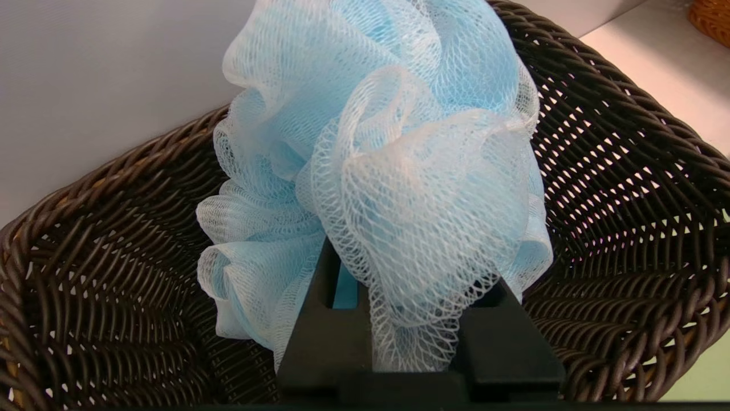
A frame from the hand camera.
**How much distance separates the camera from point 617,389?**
Approximately 132 millimeters

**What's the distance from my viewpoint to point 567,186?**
Approximately 229 millimeters

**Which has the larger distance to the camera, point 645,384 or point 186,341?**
Point 186,341

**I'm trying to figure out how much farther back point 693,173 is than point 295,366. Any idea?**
Approximately 81 millimeters

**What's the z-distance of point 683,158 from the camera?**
Approximately 173 millimeters

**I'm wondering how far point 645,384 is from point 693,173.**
Approximately 105 millimeters

